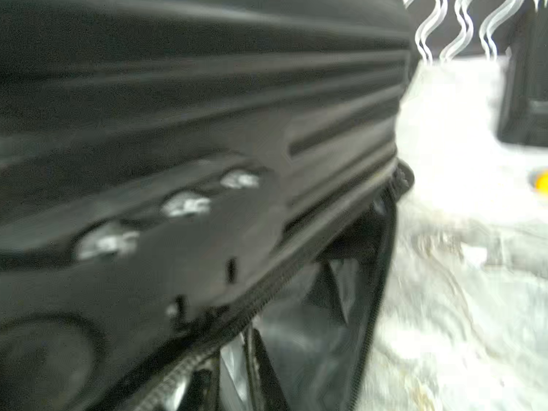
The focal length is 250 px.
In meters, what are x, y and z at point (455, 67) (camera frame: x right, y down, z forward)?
(0.293, -0.212, 0.456)

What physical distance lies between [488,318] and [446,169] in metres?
0.176

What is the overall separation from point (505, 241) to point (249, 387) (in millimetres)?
351

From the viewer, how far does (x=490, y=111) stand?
39.5 cm

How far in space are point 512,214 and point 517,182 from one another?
4.4 cm

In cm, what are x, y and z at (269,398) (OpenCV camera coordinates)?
(-0.2, 4.6, 6.3)

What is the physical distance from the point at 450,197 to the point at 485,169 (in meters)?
0.056

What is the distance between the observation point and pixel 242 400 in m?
0.063

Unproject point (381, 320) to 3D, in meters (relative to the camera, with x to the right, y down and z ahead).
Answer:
(0.116, 0.119, 0.292)

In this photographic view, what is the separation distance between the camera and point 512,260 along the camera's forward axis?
297 millimetres

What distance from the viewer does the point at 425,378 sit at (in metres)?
0.261

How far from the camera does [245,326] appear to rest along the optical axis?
0.299 ft

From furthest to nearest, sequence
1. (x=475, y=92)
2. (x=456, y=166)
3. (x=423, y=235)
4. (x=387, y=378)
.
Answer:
(x=475, y=92), (x=456, y=166), (x=423, y=235), (x=387, y=378)

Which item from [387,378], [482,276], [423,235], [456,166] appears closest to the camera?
[387,378]

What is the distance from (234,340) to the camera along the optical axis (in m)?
0.084

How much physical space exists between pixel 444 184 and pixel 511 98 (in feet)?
0.365

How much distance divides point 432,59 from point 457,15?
6.2cm

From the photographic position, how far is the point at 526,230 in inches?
12.17

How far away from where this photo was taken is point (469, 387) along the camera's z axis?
0.830 feet

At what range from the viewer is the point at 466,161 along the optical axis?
365 millimetres

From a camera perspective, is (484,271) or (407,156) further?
(407,156)

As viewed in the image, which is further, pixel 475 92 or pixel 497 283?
pixel 475 92

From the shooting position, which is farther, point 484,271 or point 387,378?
point 484,271
